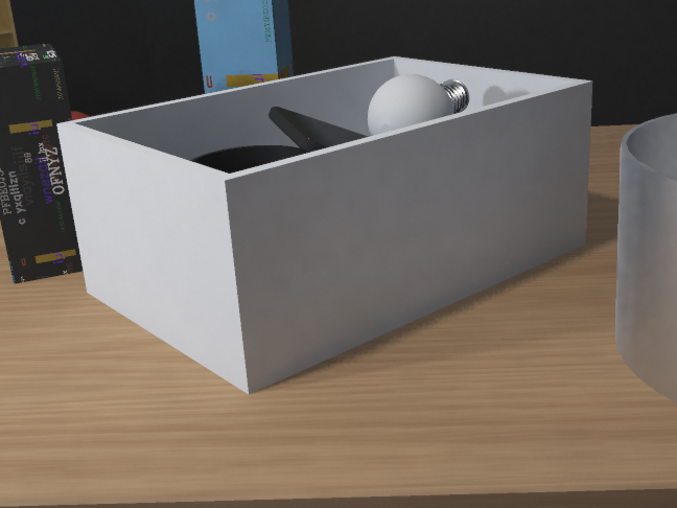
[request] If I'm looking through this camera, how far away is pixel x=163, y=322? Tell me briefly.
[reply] About 0.541 m from the camera.
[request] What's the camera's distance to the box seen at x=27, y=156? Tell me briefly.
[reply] I'd say 0.625 m.
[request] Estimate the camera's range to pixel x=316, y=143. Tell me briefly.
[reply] The depth is 0.558 m.
